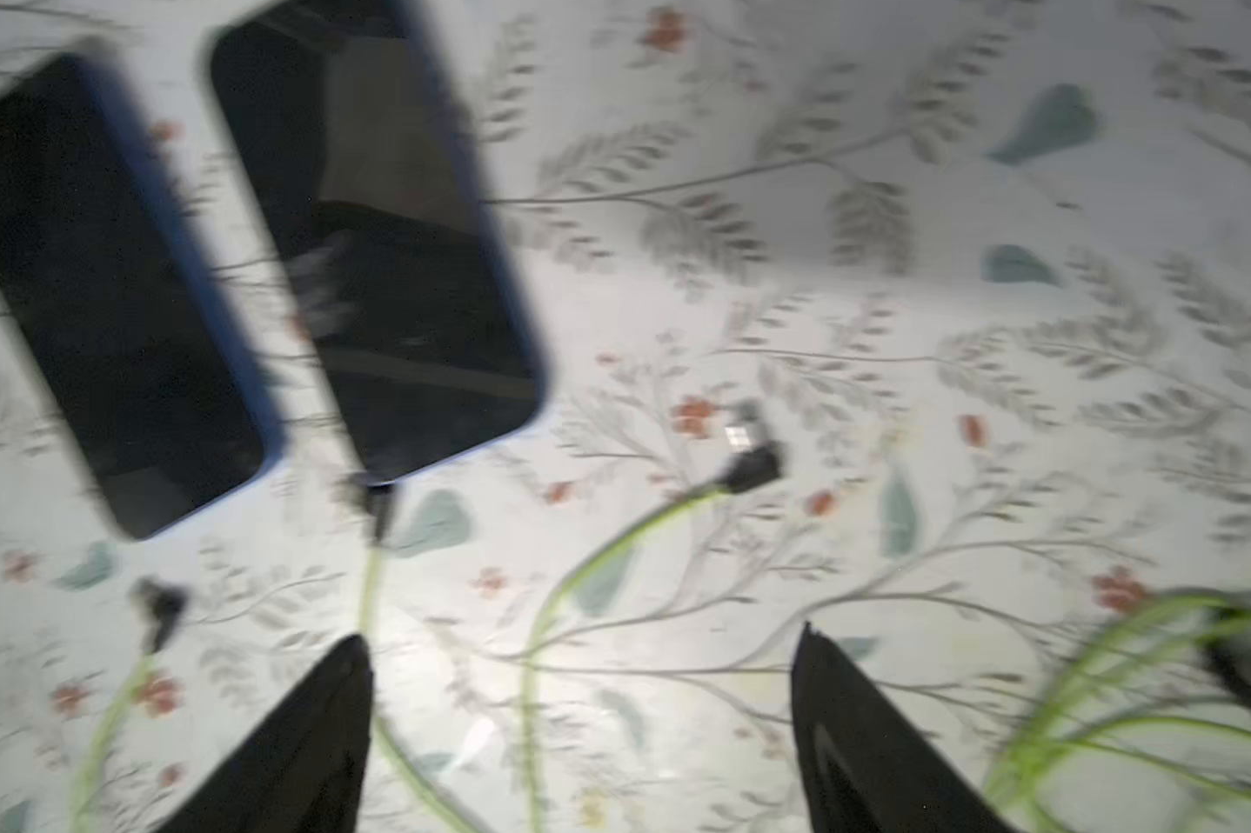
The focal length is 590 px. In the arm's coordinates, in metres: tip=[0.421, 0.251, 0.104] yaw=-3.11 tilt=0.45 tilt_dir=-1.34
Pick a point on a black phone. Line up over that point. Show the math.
Black phone: at (52, 169)
Spot straight below the gripper: (624, 497)
Error right in the image: about -0.193 m
Error up in the image: about 0.101 m
Image right, in the arm's axes = (cos(yaw), sin(yaw)) = (cos(-3.11), sin(-3.11)) = (-1.000, -0.032)
Image up, in the arm's axes = (-sin(yaw), cos(yaw)) = (0.032, -1.000)
Move = error right * image right + error up * image up = -0.193 * (-1.000, -0.032) + 0.101 * (0.032, -1.000) = (0.196, -0.095) m
Target = tip + move = (0.421, 0.251) + (0.196, -0.095) = (0.617, 0.156) m
Distance to move = sqrt(0.196^2 + (-0.095)^2) = 0.218 m
Lined up before the move (within 0.02 m)? 0.218 >= 0.02, so no
